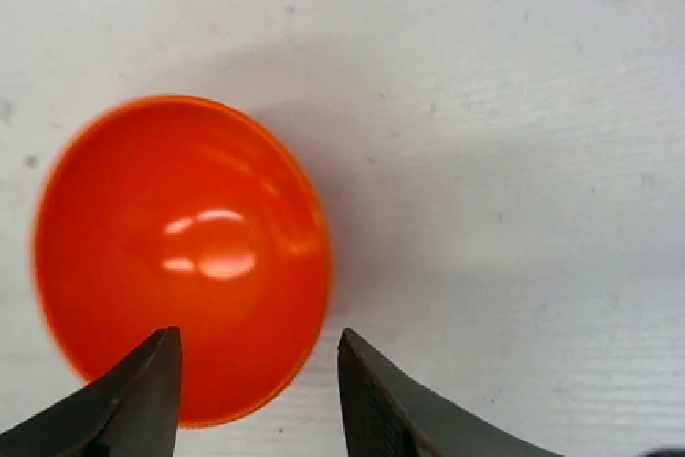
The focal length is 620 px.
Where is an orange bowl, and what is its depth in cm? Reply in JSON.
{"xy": [180, 218], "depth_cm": 23.6}
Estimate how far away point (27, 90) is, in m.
0.281
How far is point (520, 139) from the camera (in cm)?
21.6
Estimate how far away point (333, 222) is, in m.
0.242
